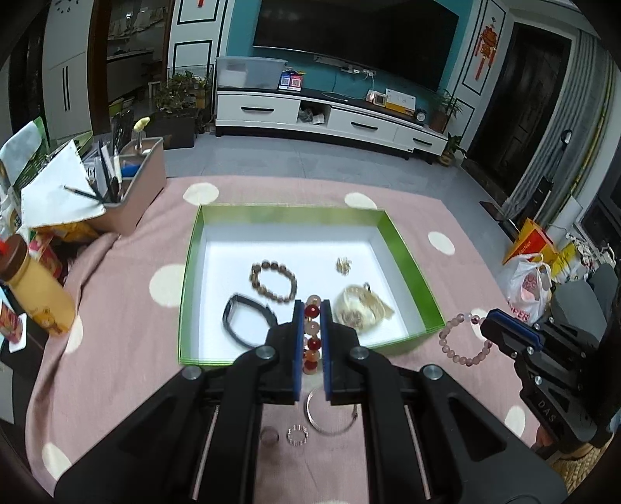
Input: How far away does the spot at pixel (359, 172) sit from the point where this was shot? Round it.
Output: It's 161cm away.
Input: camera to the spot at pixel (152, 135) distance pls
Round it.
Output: Around 127cm.
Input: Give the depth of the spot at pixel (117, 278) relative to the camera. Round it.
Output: That's 26cm.
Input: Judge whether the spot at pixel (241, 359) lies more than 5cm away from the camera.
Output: Yes
